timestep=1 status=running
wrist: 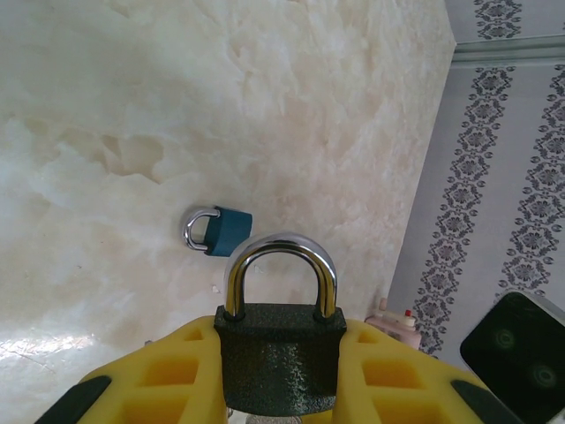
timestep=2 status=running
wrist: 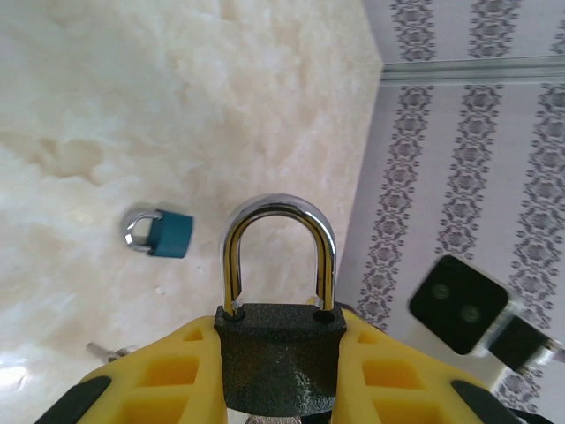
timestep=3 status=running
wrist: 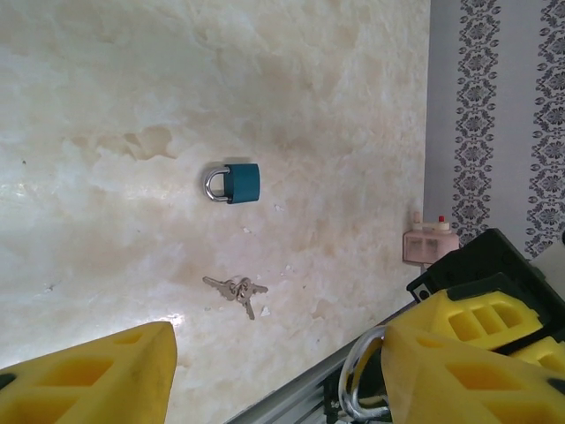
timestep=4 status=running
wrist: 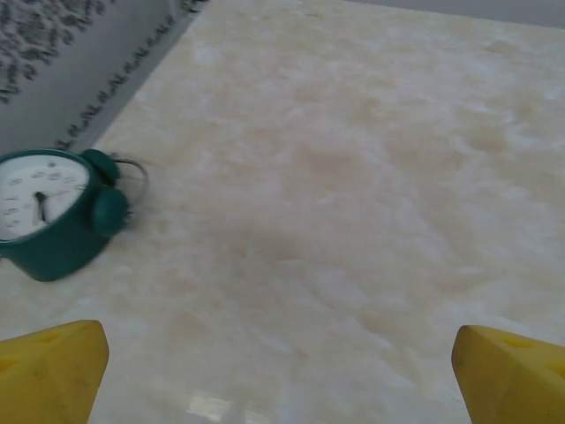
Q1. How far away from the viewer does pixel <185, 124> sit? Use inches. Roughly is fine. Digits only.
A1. 14

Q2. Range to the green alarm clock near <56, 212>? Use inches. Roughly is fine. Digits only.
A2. 9

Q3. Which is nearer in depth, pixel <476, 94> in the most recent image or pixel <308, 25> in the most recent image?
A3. pixel <476, 94> in the most recent image

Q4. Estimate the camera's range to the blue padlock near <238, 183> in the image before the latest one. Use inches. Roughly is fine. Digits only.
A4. 13

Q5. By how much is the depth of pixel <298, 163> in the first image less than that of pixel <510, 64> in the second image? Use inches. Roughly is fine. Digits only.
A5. 14

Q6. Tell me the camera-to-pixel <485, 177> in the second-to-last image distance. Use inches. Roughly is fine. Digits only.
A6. 27

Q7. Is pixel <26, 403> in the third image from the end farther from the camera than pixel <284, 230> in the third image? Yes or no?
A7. No.

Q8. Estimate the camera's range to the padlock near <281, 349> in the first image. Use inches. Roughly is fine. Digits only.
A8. 3

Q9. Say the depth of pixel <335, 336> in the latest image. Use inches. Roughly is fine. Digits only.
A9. 9

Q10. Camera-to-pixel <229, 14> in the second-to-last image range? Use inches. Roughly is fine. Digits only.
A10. 13

